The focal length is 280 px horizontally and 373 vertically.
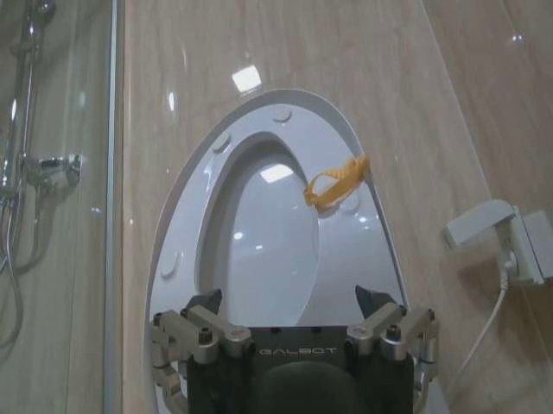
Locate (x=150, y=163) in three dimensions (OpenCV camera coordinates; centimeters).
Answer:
(-46.3, -12.7, 100.4)

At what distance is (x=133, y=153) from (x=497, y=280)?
1.16 metres

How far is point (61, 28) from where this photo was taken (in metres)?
1.26

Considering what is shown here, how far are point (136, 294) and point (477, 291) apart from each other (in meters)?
0.98

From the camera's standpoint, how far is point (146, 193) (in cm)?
98.8

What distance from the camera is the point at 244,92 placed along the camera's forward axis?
95.3cm

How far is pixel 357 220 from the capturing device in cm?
36.7

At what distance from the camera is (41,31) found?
1.30 meters

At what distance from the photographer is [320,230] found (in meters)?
0.38

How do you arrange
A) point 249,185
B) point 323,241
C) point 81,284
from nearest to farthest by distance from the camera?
point 323,241 < point 249,185 < point 81,284

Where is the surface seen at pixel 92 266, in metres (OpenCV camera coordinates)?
(-0.591, 0.133, 0.874)

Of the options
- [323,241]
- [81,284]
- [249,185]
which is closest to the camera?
[323,241]

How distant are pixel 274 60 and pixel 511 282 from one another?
2.641 feet

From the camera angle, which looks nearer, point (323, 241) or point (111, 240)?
point (323, 241)

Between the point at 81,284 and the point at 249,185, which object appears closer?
the point at 249,185

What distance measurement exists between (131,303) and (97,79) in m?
0.67

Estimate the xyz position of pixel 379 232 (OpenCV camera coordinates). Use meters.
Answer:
(0.127, 0.021, 0.353)

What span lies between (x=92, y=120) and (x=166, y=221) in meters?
0.76

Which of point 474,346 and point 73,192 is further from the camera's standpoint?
point 73,192

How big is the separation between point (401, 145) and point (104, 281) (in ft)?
3.21

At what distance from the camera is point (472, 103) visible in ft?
2.39

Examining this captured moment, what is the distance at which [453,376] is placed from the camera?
65.1cm

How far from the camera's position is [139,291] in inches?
35.66
